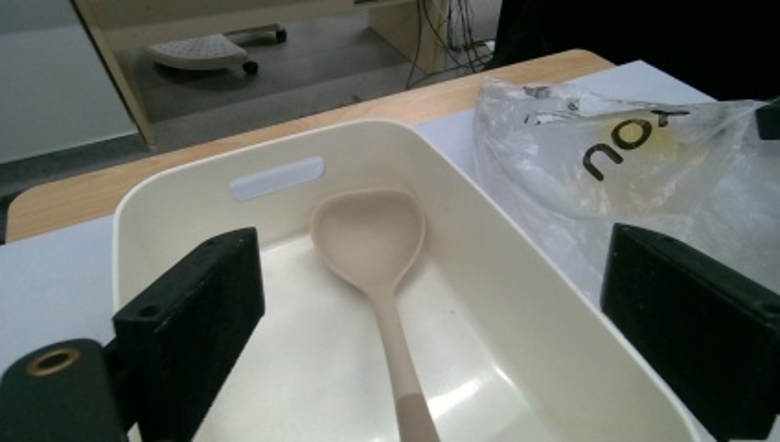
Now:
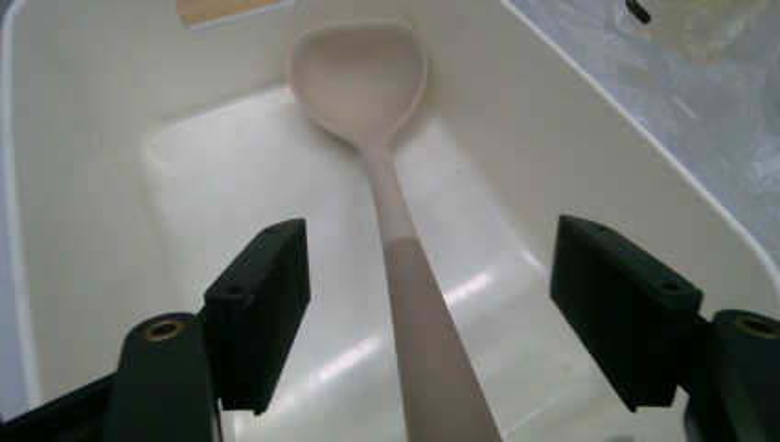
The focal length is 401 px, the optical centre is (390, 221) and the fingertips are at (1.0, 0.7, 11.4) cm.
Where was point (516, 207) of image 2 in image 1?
[501, 345]
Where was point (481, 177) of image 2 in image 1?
[471, 317]
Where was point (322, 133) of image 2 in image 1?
[338, 279]
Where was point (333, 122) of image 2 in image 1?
[348, 272]
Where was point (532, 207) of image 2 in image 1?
[515, 346]
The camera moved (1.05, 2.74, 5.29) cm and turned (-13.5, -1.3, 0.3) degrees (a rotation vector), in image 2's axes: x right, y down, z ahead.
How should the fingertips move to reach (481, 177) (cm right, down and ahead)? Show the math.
In image 1: (471, 317)
Lens distortion: small
With the camera's turn undone = (471, 317) rotated by (13.5, 1.3, -0.3) degrees = (478, 221)
Parallax in y = 221 - 177 = 44 px
Pixels from centre = 221 - 221 = 0 px
Depth = (focal length * move down - pixels from centre * move ahead) / parallax = (401 * 2.74 - 0 * 5.29) / 44 = (1098.74 - 0) / 44 = 1098.74 / 44 = 25.0 cm
Right of the camera = (x - centre x) * depth / focal length = (481 - 390) * 25.0 / 401 = 5.7 cm
Down from the camera = (y - centre y) * depth / focal length = (177 - 221) * 25.0 / 401 = -2.7 cm
From the fingertips = (right, down, depth) - fingertips = (5.7, -2.7, 25.0) - (1.0, 0.7, 11.4) = (4.7, -3.4, 13.6) cm
Between the fingers? no
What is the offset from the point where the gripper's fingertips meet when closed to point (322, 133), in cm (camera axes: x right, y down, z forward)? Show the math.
In image 1: (338, 279)
Lens distortion: small
With the camera's turn undone = (338, 279) rotated by (13.5, 1.3, -0.3) degrees = (348, 184)
Parallax in y = 184 - 133 = 51 px
Pixels from centre = 184 - 221 = -37 px
Depth = (focal length * move down - pixels from centre * move ahead) / parallax = (401 * 2.74 - (-37) * 5.29) / 51 = (1098.74 - (-195.73)) / 51 = 1294.47 / 51 = 25.4 cm
Right of the camera = (x - centre x) * depth / focal length = (322 - 390) * 25.4 / 401 = -4.3 cm
Down from the camera = (y - centre y) * depth / focal length = (133 - 221) * 25.4 / 401 = -5.6 cm
From the fingertips = (right, down, depth) - fingertips = (-4.3, -5.6, 25.4) - (1.0, 0.7, 11.4) = (-5.3, -6.3, 14.0) cm
Between the fingers? no
